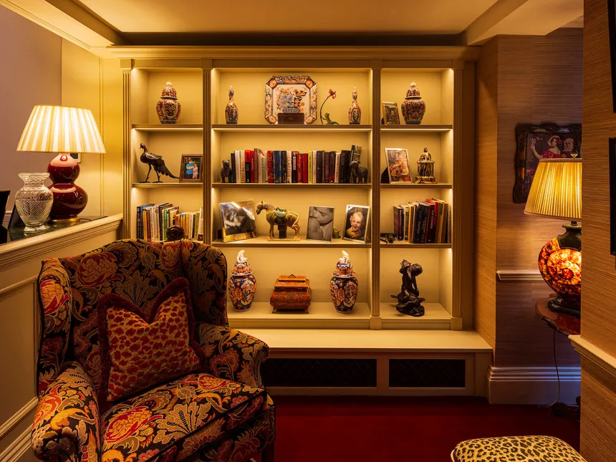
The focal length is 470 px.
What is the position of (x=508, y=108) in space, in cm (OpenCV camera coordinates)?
(119, -73, 280)

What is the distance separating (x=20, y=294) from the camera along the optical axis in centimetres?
217

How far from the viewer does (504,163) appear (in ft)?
9.24

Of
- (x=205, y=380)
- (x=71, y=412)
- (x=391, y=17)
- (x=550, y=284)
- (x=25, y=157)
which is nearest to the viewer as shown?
(x=71, y=412)

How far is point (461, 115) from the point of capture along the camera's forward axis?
3.18m

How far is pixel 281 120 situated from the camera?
10.7ft

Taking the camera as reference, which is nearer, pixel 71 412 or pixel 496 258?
pixel 71 412

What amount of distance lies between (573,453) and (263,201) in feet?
8.25

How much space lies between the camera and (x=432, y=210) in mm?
3260

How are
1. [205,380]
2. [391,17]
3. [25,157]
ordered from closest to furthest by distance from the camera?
[205,380]
[391,17]
[25,157]

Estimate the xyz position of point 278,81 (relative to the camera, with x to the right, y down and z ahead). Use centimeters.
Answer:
(-21, -107, 338)

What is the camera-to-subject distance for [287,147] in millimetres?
3539

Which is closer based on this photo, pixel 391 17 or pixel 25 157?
pixel 391 17

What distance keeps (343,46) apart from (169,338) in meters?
2.20

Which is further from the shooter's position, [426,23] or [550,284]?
[426,23]

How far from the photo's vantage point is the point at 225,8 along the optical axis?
2.71 metres

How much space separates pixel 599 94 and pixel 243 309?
249cm

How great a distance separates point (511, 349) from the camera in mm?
2883

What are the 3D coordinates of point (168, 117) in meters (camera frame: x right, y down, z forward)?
(-0.97, -0.79, 3.29)

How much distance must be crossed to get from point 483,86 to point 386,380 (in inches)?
78.0

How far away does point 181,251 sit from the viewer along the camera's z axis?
227cm

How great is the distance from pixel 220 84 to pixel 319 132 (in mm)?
811

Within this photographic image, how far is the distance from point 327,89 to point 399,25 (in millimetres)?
681
